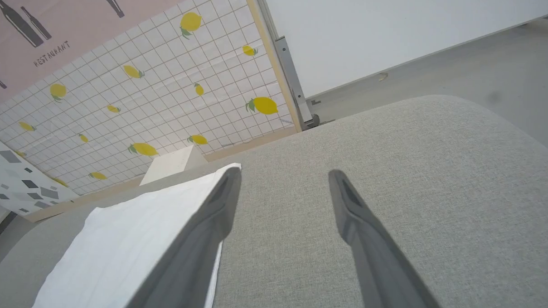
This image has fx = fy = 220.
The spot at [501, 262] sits 0.179 meters from the camera.
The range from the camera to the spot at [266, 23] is 0.761 meters.
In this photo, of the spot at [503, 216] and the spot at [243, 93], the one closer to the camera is the spot at [503, 216].
